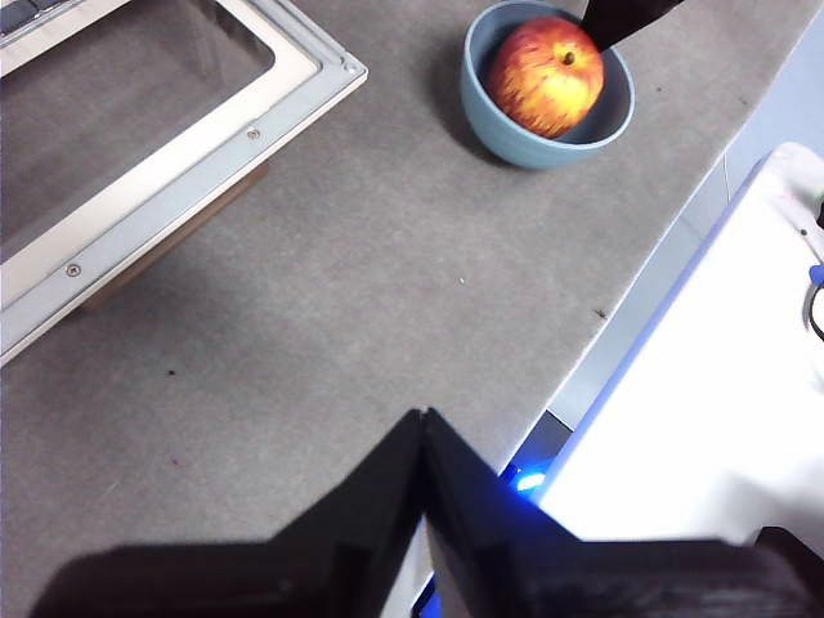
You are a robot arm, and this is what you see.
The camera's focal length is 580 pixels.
Input: The blue bowl @ (x=516, y=144), left or right of the fingertips, and how much in m? A rough figure will do. Just the number. Use signs: + is right.
Output: 0.06
Input: How far past the fingertips, in the pointing direction, is the blue bowl @ (x=516, y=144) in m? A rough figure will do. Just the number.
Output: 0.29
Input: can u tell if the round red-and-yellow apple @ (x=545, y=83) is left or right of gripper
Output: right
